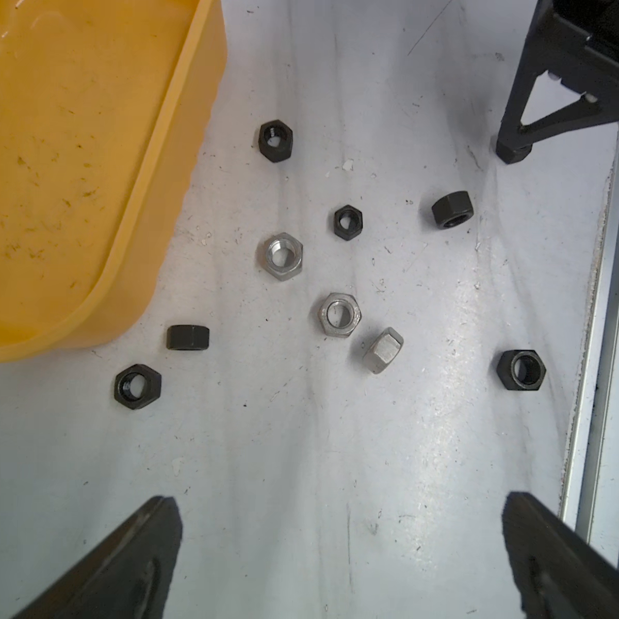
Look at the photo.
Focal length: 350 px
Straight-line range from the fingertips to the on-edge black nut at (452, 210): 17 cm.
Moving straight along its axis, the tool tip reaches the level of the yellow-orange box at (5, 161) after 16 cm.
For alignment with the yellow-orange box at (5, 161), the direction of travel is left.
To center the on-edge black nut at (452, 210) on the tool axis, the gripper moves 8 cm right and 4 cm up.
